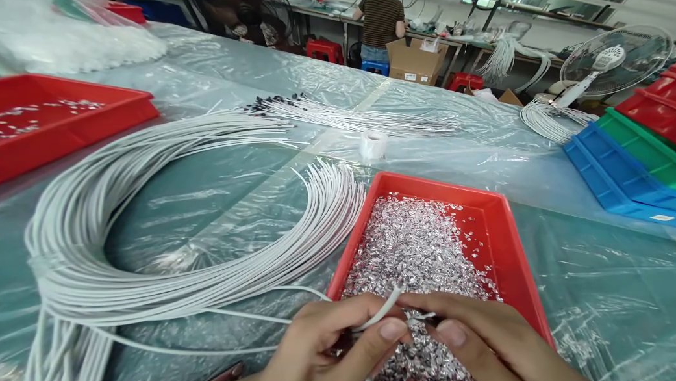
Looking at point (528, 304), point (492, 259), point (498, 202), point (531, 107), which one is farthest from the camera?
point (531, 107)

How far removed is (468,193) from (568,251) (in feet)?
0.748

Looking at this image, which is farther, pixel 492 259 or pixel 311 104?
pixel 311 104

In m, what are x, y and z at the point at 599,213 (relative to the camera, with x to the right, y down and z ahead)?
(0.590, 0.072, 0.332)

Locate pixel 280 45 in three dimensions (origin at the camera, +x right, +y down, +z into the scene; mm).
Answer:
(-702, -2498, 2872)

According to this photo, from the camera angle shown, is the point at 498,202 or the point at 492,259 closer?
the point at 492,259

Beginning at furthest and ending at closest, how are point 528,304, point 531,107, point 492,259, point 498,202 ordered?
point 531,107, point 498,202, point 492,259, point 528,304

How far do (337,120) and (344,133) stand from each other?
0.076 meters

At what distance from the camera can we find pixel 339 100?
2.258 feet

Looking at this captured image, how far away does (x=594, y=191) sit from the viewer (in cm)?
36.4

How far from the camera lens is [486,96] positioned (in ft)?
3.648

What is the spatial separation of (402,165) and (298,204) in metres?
0.255

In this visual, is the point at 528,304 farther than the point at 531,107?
No

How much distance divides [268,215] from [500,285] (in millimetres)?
386

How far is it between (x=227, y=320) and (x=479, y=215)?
1.372ft

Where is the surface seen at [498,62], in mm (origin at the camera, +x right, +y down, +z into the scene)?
(1407, -1533, 1498)

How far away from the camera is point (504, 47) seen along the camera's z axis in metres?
1.447

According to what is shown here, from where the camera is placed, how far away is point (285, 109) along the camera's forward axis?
607mm

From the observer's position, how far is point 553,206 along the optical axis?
13.80 inches

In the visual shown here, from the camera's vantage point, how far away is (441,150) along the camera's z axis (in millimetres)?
500

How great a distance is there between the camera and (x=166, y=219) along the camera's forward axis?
1.252 feet

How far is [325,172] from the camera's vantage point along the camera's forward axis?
1.404 feet

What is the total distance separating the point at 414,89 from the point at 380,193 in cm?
72.8
